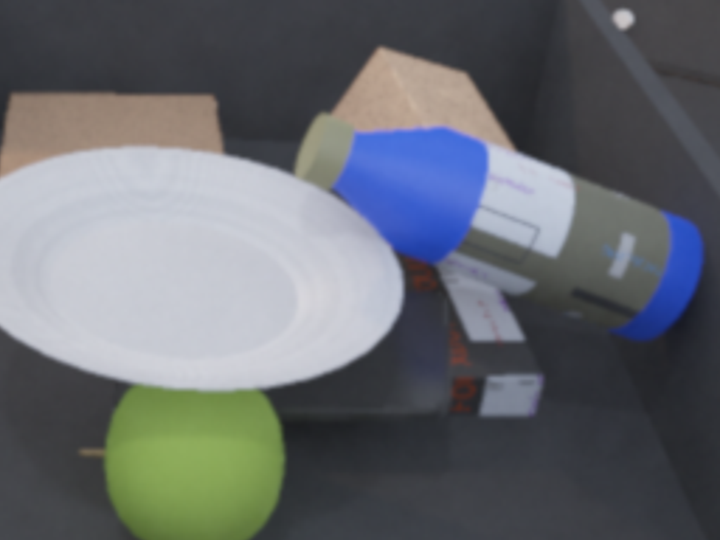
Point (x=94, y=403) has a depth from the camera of 53.7 cm.
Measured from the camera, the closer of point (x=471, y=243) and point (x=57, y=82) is point (x=471, y=243).
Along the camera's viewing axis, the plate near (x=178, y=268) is 50.1 cm out.
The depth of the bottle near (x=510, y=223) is 50.3 cm.
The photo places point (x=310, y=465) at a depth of 52.3 cm.
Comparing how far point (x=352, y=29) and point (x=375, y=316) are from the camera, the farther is point (x=352, y=29).
